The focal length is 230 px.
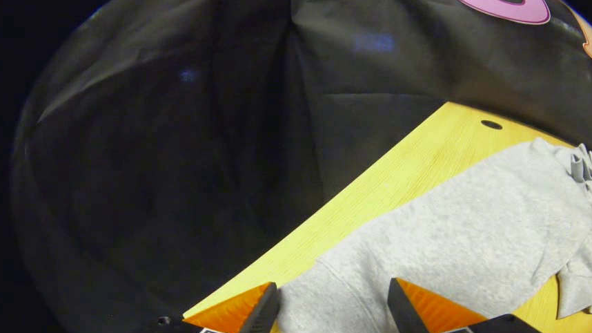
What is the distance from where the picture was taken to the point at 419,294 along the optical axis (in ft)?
0.31

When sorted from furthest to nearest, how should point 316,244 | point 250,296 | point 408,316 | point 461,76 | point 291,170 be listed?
point 291,170 > point 461,76 > point 316,244 > point 250,296 > point 408,316

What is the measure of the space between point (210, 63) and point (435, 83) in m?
0.55

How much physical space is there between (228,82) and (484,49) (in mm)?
604

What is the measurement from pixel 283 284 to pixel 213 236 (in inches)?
14.88

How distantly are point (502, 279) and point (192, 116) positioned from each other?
0.51m

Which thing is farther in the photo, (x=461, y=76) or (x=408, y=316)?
(x=461, y=76)

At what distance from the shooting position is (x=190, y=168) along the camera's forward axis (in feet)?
1.32

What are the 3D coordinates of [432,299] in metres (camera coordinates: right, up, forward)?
(0.075, -0.085, 0.086)

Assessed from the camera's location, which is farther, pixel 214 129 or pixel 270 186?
pixel 270 186

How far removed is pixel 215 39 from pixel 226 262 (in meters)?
0.58

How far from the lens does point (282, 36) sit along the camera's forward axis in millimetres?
475

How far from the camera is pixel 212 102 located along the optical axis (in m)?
0.41

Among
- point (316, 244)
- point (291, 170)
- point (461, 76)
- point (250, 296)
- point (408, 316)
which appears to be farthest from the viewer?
point (291, 170)

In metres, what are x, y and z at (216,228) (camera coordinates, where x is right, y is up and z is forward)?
(-0.191, -0.156, 0.475)

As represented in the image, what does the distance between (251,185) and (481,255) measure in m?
0.50

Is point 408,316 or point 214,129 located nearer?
point 408,316

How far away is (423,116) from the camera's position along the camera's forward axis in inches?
20.66

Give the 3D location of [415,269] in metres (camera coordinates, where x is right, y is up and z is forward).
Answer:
(0.090, -0.089, 0.134)

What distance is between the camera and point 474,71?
14.94 inches

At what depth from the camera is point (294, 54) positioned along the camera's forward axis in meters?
0.54

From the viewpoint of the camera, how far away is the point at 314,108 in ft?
2.10

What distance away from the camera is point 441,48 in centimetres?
40.2
